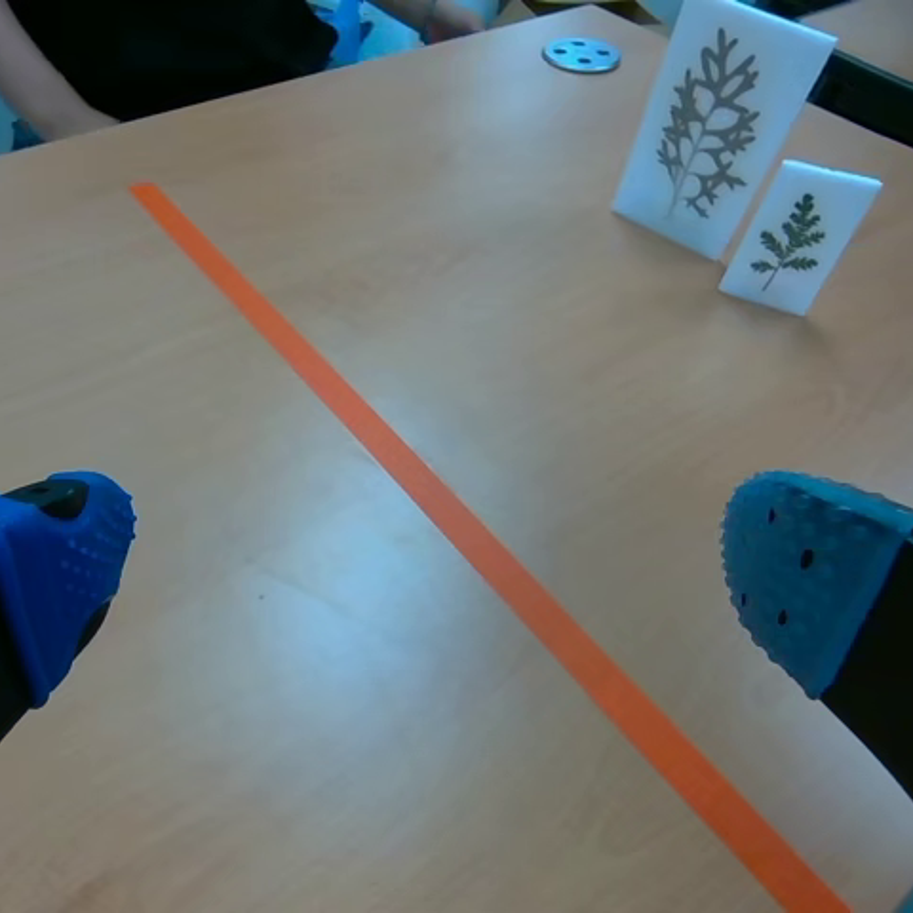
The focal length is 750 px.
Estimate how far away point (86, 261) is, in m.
0.492
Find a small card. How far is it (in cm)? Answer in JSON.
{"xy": [799, 234], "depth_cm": 45.9}
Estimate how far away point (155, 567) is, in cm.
35.0
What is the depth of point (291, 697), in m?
0.314
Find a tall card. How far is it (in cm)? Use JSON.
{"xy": [721, 124], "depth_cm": 47.8}
